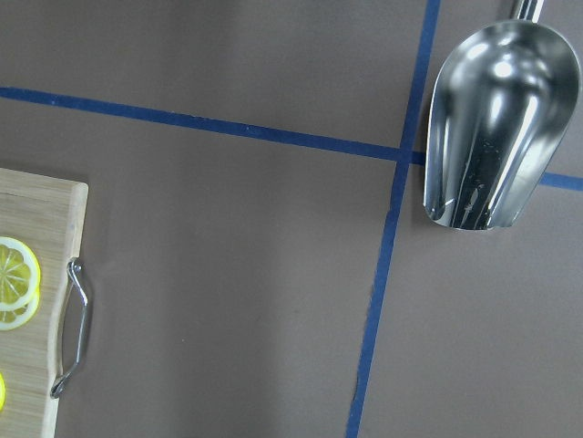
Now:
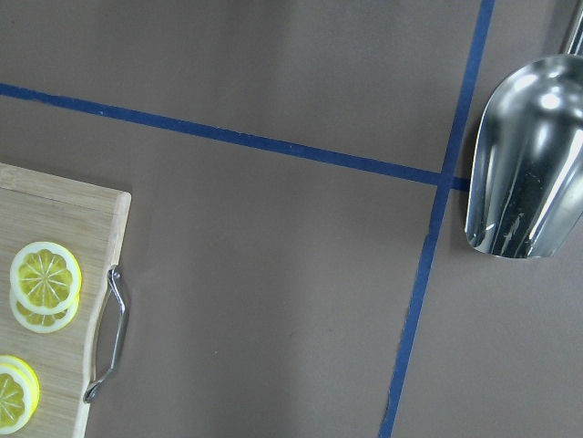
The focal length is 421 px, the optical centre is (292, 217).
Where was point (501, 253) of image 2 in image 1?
[461, 225]
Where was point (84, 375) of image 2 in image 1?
[49, 370]
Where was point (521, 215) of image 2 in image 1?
[480, 187]
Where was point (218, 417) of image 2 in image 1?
[189, 405]
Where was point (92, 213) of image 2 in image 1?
[47, 205]
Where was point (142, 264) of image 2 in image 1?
[103, 255]
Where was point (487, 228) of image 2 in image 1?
[447, 202]
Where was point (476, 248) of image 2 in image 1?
[437, 222]
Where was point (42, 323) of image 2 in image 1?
[3, 320]
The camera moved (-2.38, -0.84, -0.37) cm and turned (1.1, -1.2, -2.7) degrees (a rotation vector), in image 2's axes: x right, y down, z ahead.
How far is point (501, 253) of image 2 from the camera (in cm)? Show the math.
In image 1: (461, 225)
Lens distortion: small
Corrected for the turn = (461, 225) rotated by (-1.1, 1.2, 2.7) degrees = (471, 241)
Shift in x = 471 − 501 = -30 px
Pixels from centre = 471 − 292 = 179 px
Depth = (focal length × move right − pixels from centre × move ahead) / shift = (421 × (-2.38) − 179 × (-0.37)) / (-30) = (-1001.98 − (-66.23)) / (-30) = -935.75 / (-30) = 31.2 cm
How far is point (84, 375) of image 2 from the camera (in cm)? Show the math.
In image 1: (49, 370)
Lens distortion: small
Corrected for the turn = (49, 370) rotated by (-1.1, 1.2, 2.7) degrees = (52, 366)
Shift in x = 52 − 84 = -32 px
Pixels from centre = 52 − 292 = -240 px
Depth = (focal length × move right − pixels from centre × move ahead) / shift = (421 × (-2.38) − (-240) × (-0.37)) / (-32) = (-1001.98 − 88.8) / (-32) = -1090.78 / (-32) = 34.1 cm
